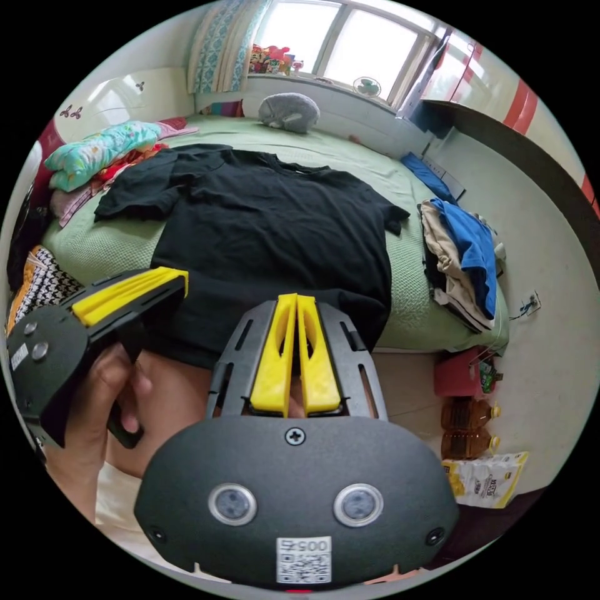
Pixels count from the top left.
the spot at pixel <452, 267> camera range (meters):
0.251
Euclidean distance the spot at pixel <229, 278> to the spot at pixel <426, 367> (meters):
1.078
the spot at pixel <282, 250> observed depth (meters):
0.293
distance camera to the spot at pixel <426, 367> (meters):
0.811
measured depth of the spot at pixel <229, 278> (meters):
0.263
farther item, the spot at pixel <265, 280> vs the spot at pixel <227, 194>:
spot at pixel <227, 194>
